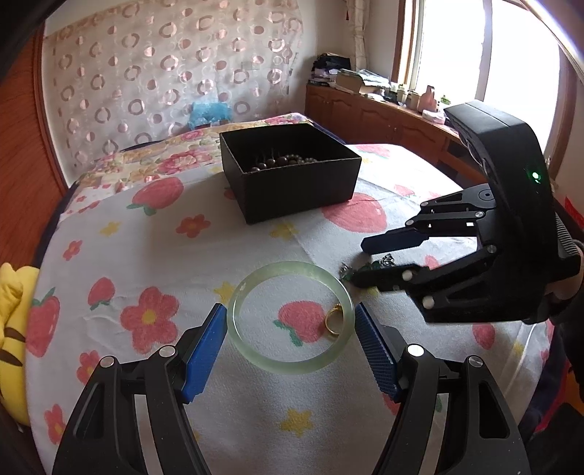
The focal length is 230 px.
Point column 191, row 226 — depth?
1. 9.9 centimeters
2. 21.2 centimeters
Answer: 2
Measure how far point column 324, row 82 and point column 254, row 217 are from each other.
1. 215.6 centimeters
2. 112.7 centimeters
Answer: 1
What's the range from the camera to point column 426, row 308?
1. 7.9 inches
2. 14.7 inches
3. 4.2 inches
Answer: 3
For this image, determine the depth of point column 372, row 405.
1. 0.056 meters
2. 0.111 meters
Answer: 2
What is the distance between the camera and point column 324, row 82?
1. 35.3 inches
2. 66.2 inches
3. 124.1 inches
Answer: 2
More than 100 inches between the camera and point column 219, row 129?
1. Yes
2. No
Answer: 2
